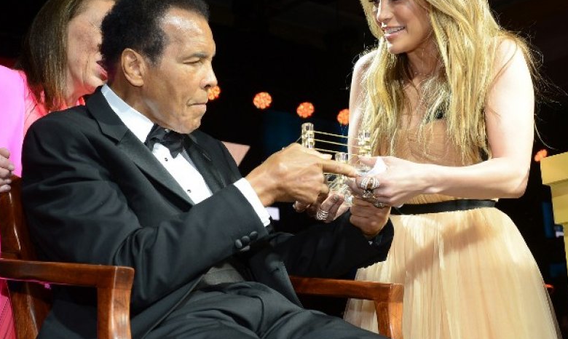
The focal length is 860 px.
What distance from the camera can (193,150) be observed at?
7.29 ft

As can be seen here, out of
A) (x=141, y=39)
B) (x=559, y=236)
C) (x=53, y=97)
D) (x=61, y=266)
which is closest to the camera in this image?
(x=61, y=266)

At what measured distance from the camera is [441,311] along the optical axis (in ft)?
7.67

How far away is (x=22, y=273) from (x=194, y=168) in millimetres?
517

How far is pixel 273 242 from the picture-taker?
227 centimetres

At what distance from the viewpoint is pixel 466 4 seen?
8.21 ft

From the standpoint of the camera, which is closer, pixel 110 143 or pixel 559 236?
pixel 110 143

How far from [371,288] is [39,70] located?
1244mm

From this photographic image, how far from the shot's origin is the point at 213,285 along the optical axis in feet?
6.42

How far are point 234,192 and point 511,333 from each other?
93 cm

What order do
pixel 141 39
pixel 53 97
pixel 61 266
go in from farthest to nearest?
pixel 53 97
pixel 141 39
pixel 61 266

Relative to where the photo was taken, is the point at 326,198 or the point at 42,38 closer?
the point at 326,198

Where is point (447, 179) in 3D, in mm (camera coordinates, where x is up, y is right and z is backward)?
(-25, 412, -2171)

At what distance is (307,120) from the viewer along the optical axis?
328 inches

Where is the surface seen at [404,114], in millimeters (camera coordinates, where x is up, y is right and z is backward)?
(165, 363, -2588)

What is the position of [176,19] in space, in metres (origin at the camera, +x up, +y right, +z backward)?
(0.37, -0.26, -2.10)

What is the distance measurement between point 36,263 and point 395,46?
1.25 metres

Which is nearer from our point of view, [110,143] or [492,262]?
[110,143]

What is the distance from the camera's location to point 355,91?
2.79 metres

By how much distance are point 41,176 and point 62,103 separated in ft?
2.52

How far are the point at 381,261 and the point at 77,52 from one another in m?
1.15

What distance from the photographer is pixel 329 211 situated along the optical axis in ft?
7.25

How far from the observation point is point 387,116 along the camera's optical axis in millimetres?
2578
